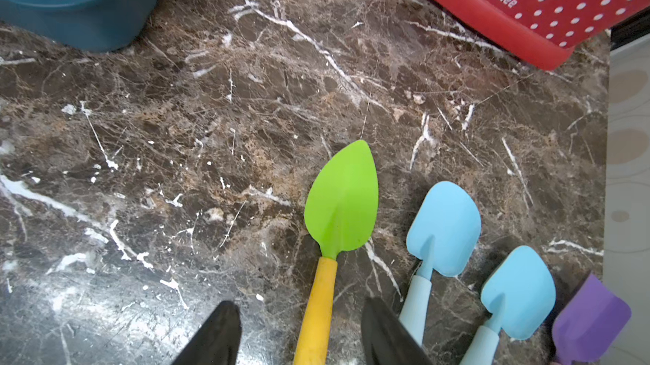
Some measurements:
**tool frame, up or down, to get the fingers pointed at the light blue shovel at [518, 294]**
down

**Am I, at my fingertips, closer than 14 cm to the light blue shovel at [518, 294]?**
no

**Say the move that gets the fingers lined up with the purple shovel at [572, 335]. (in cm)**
right by 29.1 cm and down by 17.7 cm

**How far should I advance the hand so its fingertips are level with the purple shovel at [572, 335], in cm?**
about 10.3 cm

